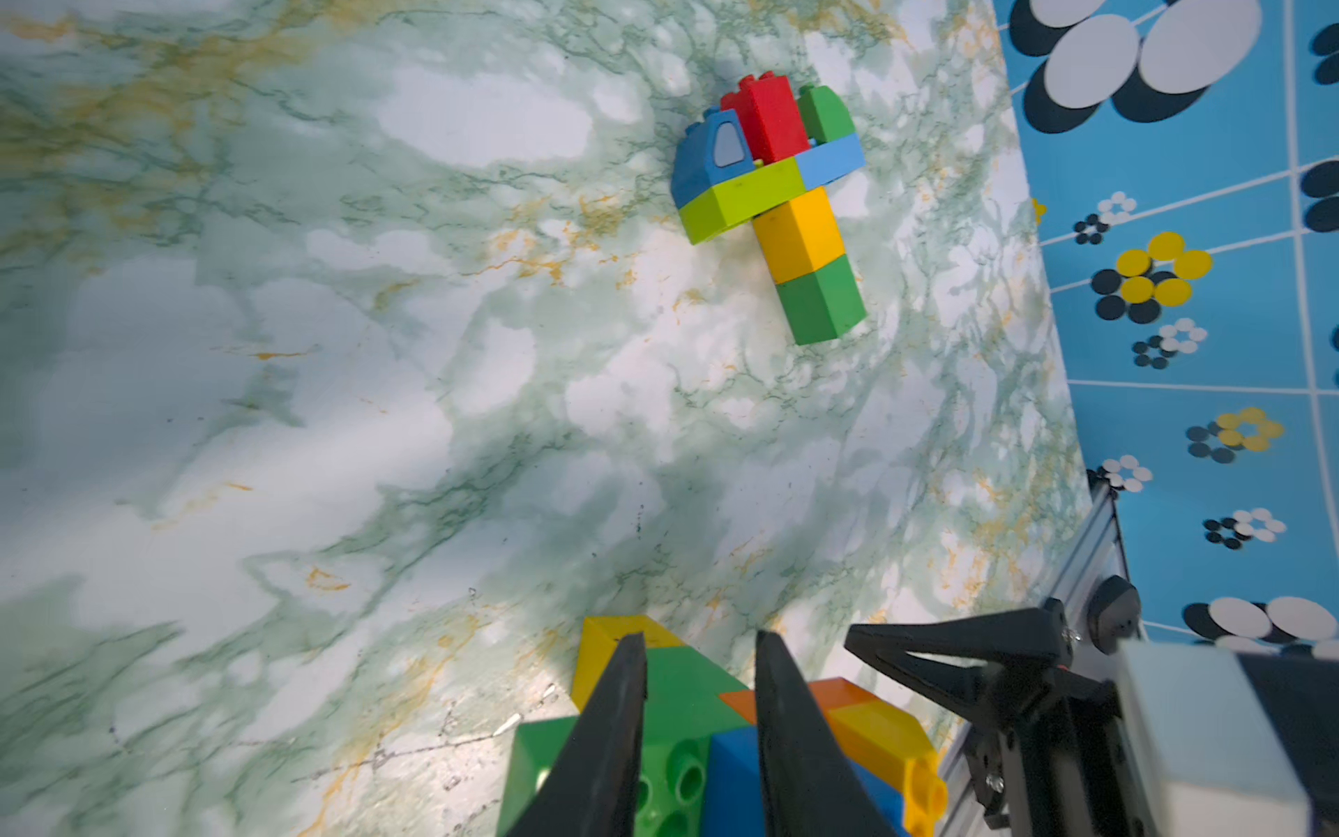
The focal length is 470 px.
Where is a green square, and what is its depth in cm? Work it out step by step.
Pixel: (820, 298)
Opposite edges: (787, 316), (858, 289)
Size in pixels = √((858 − 787)² + (316 − 289)²) = 76 px
Real size ≈ 4.2 cm
Depth = focal length × real size ÷ size in pixels = 470 × 4.2 ÷ 76 = 26.0 cm
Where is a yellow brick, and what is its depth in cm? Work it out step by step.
Pixel: (797, 231)
Opposite edges: (762, 250), (836, 221)
Size in pixels = √((836 − 762)² + (250 − 221)²) = 79 px
Real size ≈ 4.3 cm
Depth = focal length × real size ÷ size in pixels = 470 × 4.3 ÷ 79 = 25.6 cm
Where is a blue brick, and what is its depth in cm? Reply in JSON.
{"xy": [830, 161], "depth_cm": 27.0}
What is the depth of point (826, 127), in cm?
27.2
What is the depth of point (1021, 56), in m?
0.524
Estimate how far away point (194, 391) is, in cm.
14.3
